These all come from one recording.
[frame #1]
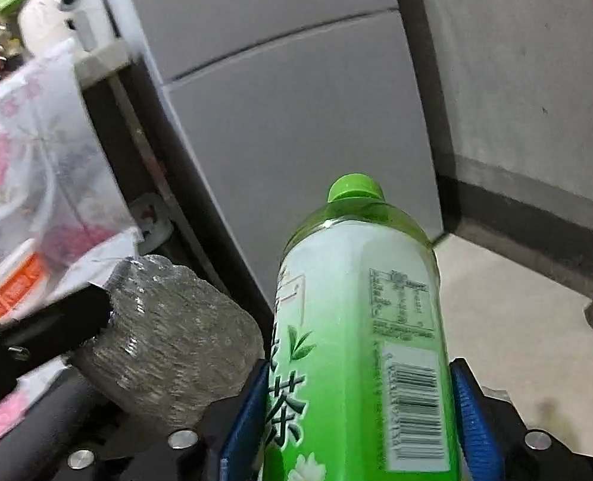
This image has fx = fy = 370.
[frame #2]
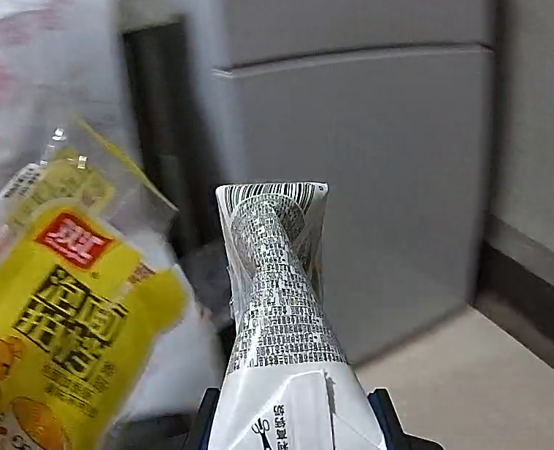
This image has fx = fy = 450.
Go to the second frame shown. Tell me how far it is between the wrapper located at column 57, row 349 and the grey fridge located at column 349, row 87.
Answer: 56.1 centimetres
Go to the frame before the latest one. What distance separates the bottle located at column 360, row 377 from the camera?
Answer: 8.8 centimetres
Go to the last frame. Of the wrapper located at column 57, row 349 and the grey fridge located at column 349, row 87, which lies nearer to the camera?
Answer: the wrapper
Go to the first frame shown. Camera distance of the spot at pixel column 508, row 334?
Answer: 62.8 centimetres
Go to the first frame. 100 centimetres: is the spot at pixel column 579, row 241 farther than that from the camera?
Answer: no
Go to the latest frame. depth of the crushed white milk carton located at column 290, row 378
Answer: 9.6 centimetres
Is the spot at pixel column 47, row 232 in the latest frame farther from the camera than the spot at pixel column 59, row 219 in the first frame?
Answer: no
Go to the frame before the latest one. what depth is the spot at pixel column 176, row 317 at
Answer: 14.5 centimetres
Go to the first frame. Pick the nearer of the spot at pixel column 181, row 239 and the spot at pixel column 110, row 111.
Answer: the spot at pixel column 110, row 111
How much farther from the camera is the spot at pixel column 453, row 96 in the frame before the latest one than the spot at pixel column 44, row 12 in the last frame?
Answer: 29.6 centimetres
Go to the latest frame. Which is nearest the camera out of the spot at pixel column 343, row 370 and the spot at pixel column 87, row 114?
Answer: the spot at pixel column 343, row 370
